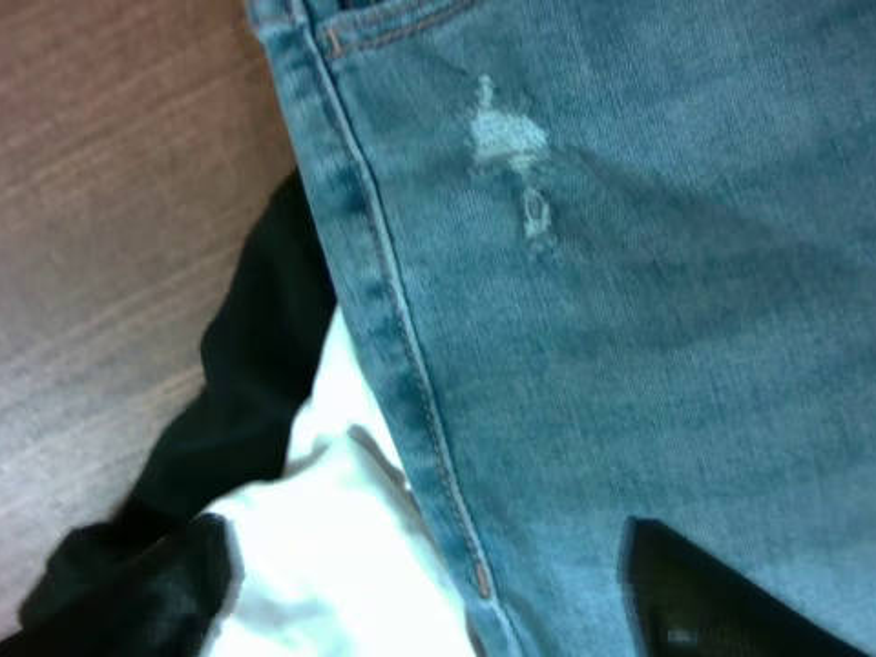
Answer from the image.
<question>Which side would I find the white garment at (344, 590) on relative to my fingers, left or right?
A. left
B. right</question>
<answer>A</answer>
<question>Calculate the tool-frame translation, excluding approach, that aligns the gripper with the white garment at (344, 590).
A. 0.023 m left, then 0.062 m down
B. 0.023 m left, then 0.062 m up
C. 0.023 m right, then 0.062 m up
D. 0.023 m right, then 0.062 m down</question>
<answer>A</answer>
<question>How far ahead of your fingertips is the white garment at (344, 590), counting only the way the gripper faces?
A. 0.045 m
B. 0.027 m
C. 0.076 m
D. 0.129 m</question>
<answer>A</answer>
